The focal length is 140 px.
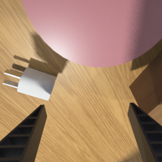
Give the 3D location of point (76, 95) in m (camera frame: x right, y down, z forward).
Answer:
(-0.006, 0.018, 0.177)

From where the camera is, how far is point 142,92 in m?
0.143

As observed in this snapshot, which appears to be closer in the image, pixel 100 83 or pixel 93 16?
pixel 93 16

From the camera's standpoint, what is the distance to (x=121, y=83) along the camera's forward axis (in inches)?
6.59

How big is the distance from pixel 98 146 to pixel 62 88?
0.137 m

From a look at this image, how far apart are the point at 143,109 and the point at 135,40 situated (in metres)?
0.121

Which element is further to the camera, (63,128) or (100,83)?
(63,128)

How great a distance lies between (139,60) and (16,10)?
131 mm

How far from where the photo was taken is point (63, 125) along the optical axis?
0.689 ft

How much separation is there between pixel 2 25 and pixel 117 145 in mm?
240

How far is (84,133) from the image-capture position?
22.1 cm

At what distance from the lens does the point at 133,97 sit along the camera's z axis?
7.07 inches

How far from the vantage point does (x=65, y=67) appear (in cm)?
15.5

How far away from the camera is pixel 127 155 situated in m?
0.259

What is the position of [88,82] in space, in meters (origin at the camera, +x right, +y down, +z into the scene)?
(0.009, 0.002, 0.167)

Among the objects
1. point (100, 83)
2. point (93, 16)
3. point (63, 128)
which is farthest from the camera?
point (63, 128)

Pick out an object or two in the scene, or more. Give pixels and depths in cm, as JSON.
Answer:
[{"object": "plug", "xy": [32, 82], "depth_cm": 13.6}]

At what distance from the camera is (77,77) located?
163mm
